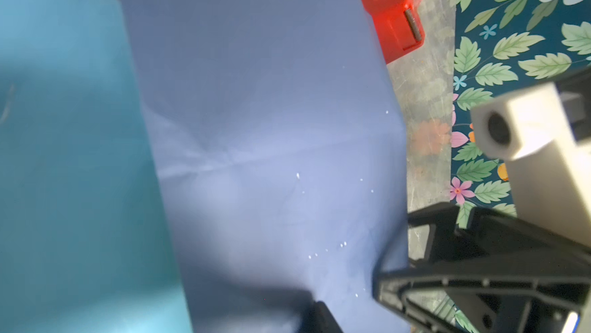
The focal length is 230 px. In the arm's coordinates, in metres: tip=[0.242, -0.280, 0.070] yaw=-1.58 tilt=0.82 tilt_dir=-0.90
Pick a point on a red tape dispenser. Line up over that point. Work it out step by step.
Red tape dispenser: at (390, 0)
Spot straight below the gripper: (267, 316)
Offset right in the image ~ 0.125 m
Offset up in the image ~ 0.187 m
Image right, in the arm's axes = (cos(yaw), sin(yaw)) = (cos(-1.58), sin(-1.58)) = (-0.009, -1.000)
Image up, in the arm's axes = (-sin(yaw), cos(yaw)) = (1.000, -0.009)
Move = offset right * image right + offset up * image up = 0.125 * (-0.009, -1.000) + 0.187 * (1.000, -0.009) = (0.186, -0.127) m
Target = tip + move = (0.242, -0.280) + (0.186, -0.127) = (0.428, -0.407) m
Distance to move = sqrt(0.186**2 + (-0.127)**2) = 0.225 m
Lined up to begin with (within 0.02 m)? 0.225 >= 0.02, so no
